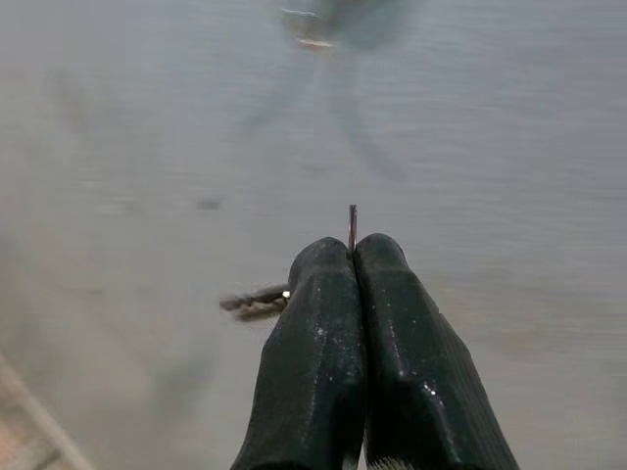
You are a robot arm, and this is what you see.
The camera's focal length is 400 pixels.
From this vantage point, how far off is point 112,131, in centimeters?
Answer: 32.0 centimeters or so.
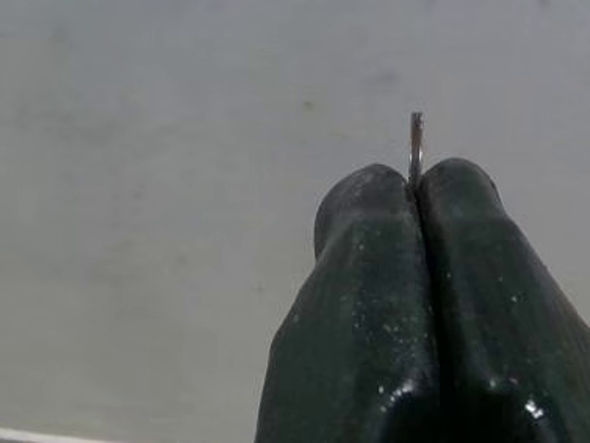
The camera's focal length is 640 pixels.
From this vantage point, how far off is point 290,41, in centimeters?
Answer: 56.3 centimeters or so.
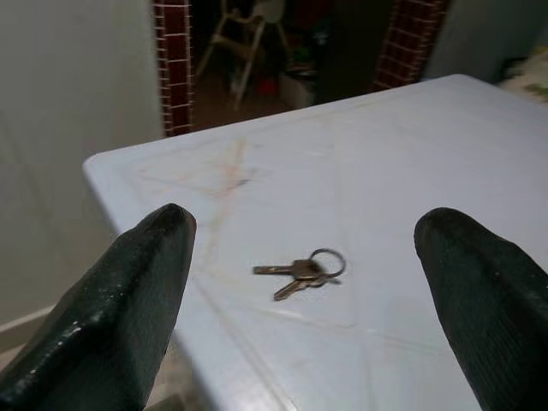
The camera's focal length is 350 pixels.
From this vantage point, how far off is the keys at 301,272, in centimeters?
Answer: 26.2 centimeters or so.
